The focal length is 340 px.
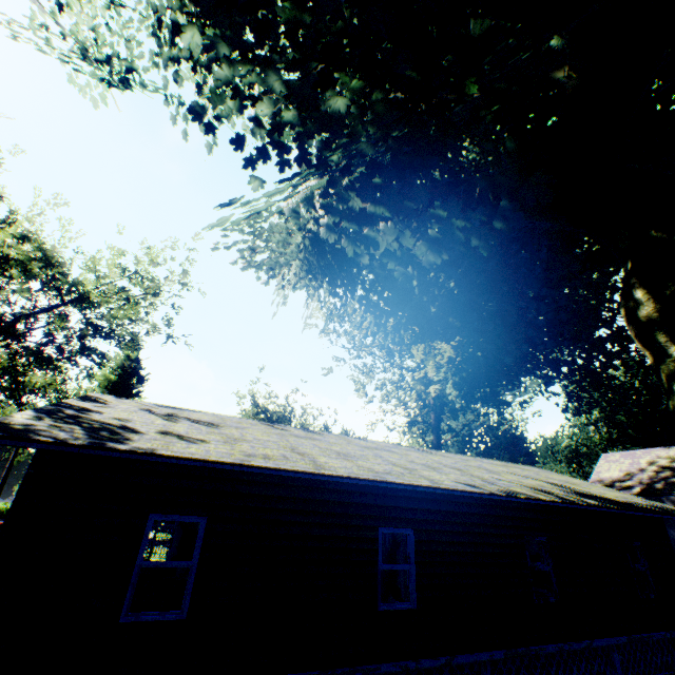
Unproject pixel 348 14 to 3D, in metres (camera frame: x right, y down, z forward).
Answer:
(0.11, -3.13, 3.26)

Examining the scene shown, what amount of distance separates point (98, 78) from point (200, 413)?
966cm

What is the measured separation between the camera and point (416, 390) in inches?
1047

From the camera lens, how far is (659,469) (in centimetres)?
2977

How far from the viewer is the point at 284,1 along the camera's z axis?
13.6 feet

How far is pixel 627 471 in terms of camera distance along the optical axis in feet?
104

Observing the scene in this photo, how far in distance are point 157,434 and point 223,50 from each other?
663 centimetres

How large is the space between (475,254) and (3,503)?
61.9 metres

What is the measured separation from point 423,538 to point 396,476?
2.09 metres

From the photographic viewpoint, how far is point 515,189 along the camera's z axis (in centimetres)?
587

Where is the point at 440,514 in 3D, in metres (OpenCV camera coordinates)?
(2.74, 4.72, 9.01)

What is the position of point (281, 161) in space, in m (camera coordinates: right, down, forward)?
(-0.86, -2.67, 5.14)

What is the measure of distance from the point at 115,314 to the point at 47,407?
15.3m

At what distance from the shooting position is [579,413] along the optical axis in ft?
36.1

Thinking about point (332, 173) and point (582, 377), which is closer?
point (332, 173)

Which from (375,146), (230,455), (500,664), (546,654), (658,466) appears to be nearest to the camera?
(375,146)

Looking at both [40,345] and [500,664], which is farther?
[40,345]

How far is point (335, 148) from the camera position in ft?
16.0

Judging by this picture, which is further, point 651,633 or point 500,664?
point 651,633

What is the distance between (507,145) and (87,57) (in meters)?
10.5

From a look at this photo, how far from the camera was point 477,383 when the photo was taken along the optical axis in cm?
1328

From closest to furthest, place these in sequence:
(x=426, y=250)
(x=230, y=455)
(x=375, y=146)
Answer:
(x=375, y=146) → (x=230, y=455) → (x=426, y=250)

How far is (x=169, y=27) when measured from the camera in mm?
8156
